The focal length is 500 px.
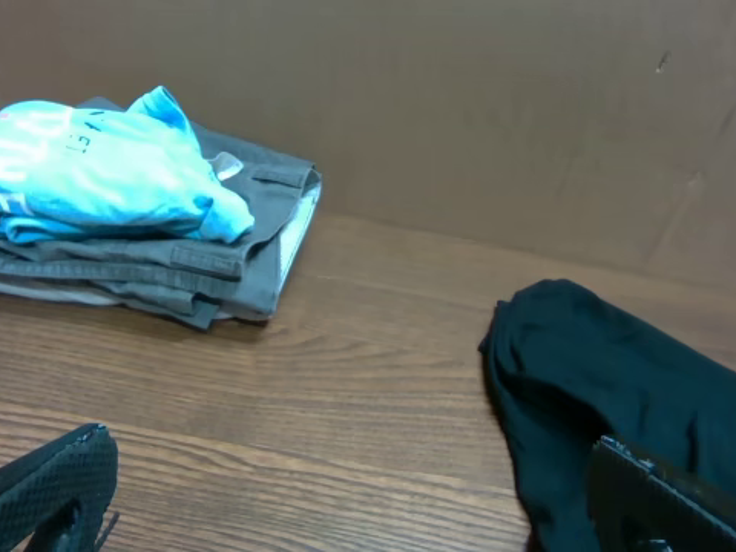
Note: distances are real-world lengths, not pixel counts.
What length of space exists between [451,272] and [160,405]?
1.110 feet

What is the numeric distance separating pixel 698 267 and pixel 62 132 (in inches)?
28.35

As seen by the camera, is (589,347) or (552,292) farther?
(552,292)

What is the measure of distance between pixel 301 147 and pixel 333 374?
31.1 cm

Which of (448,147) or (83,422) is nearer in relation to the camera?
(83,422)

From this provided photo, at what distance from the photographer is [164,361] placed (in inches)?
13.41

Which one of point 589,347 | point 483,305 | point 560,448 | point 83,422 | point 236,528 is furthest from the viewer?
point 483,305

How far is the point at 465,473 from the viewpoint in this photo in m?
0.313

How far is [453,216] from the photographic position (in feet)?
2.024

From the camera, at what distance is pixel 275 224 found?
1.325ft

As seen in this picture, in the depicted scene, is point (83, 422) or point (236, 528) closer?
point (236, 528)

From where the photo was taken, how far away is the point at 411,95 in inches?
21.27

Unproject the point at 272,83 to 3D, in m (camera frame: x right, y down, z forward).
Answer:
(-0.105, -0.210, 0.540)

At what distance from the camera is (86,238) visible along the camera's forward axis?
33.4 cm

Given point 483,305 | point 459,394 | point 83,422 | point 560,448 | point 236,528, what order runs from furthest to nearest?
point 483,305 > point 459,394 > point 560,448 > point 83,422 > point 236,528

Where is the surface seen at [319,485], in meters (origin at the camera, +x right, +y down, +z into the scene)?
(-0.028, 0.119, 0.283)

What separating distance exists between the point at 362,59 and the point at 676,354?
1.377 feet

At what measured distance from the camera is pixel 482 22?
0.499 meters

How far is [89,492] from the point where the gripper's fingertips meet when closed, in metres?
0.047

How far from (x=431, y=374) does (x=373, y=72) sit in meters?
0.327

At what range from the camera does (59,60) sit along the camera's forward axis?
1.771ft

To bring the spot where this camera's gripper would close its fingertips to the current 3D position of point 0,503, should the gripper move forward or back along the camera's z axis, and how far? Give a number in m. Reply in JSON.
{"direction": "back", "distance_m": 0.031}

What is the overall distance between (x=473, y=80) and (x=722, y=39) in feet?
0.814

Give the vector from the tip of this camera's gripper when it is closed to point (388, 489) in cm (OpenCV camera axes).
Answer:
(1.5, 9.1, 19.5)

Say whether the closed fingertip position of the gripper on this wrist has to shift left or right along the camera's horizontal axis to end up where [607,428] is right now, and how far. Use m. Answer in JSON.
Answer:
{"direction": "right", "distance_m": 0.157}

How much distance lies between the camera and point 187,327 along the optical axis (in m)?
0.375

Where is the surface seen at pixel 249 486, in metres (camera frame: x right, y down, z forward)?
(-0.066, 0.116, 0.272)
